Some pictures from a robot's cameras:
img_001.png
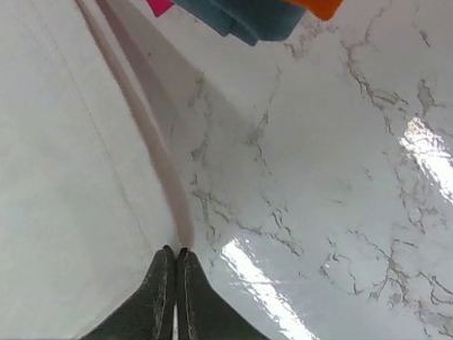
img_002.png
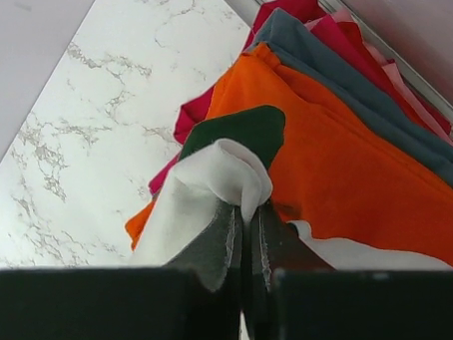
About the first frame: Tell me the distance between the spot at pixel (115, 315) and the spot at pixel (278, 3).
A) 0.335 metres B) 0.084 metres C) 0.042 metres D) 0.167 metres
B)
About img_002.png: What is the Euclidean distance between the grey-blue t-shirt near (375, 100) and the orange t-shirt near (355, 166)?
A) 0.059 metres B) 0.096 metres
A)
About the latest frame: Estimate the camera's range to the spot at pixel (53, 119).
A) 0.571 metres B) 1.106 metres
A)
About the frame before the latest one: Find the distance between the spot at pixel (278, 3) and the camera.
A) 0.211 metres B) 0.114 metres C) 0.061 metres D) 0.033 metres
B)
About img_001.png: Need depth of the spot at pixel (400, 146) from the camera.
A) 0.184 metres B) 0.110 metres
A)
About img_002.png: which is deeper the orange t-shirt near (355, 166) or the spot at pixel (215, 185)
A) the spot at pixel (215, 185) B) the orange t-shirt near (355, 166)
B)
